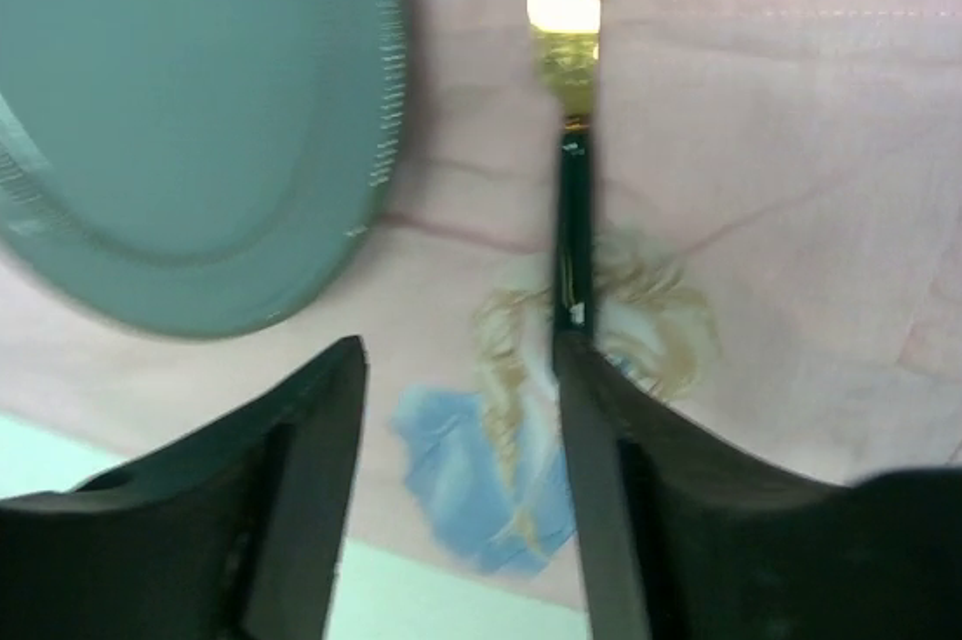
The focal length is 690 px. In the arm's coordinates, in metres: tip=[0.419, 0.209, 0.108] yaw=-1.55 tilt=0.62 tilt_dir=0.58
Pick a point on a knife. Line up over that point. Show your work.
Knife: pixel (569, 96)
Where the gripper would land: (549, 246)
Gap right in the image ≈ 0.006 m
Gap up in the image ≈ 0.045 m
Image right, in the arm's axes = (cos(yaw), sin(yaw)) = (cos(-1.55), sin(-1.55)) = (0.021, -1.000)
Image up, in the arm's axes = (-sin(yaw), cos(yaw)) = (1.000, 0.021)
Move = gap right × image right + gap up × image up = 0.006 × (0.021, -1.000) + 0.045 × (1.000, 0.021) = (0.045, -0.005) m
Target = tip + move = (0.419, 0.209) + (0.045, -0.005) = (0.464, 0.204) m
Length of the move = √(0.045² + (-0.005)²) = 0.045 m
Lined up before the move (within 0.02 m)? 0.045 ≥ 0.02, so no
